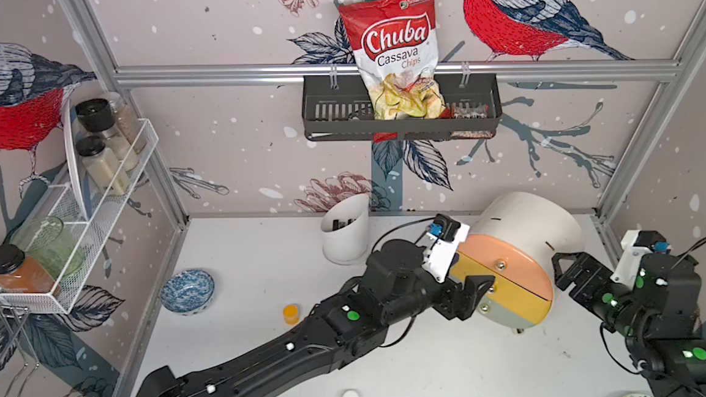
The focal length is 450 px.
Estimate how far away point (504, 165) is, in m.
1.180
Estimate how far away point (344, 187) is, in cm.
122.2
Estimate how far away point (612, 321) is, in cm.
62.2
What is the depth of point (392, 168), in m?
1.181
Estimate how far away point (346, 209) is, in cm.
108.0
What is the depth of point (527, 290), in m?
0.858
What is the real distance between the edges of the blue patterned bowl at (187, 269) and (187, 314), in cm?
10.4
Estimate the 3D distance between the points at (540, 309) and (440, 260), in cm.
33.4
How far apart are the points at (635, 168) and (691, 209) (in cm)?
22.5
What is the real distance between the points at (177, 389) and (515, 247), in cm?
61.9
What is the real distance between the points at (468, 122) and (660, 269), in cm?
48.8
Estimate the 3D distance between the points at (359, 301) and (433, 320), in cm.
13.8
